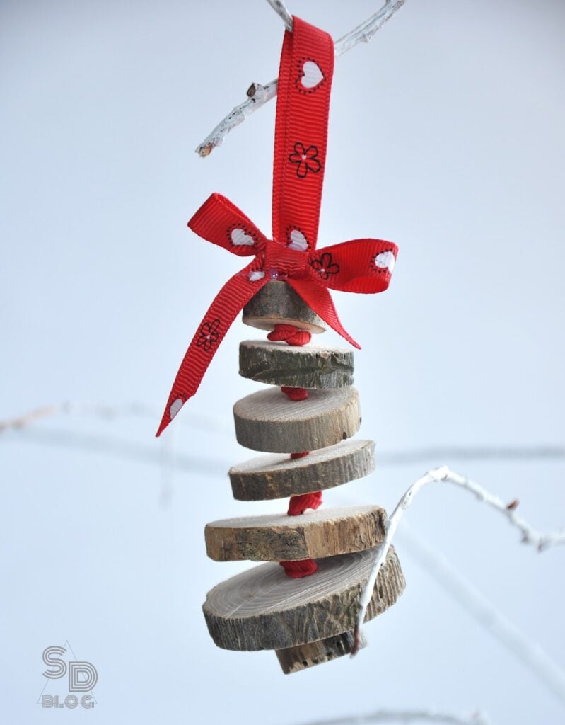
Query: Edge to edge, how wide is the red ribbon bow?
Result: 0.051 m
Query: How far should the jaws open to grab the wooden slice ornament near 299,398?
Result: 0.049 m
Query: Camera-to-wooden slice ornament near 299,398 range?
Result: 0.380 m
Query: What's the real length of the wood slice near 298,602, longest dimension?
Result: 0.052 m
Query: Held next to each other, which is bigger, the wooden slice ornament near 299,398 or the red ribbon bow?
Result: the wooden slice ornament
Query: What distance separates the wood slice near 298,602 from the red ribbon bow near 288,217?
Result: 0.100 m
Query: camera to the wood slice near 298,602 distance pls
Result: 0.357 m
